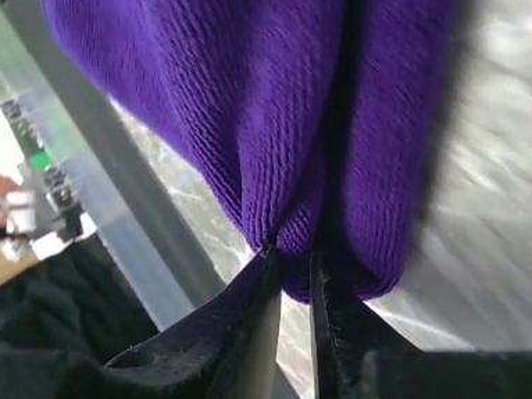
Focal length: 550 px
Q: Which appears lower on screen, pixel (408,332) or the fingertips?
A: Pixel (408,332).
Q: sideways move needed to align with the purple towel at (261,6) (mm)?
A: Left: 4 millimetres.
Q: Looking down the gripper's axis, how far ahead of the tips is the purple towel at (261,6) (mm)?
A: About 9 millimetres.
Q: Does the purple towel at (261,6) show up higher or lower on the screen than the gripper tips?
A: Higher.
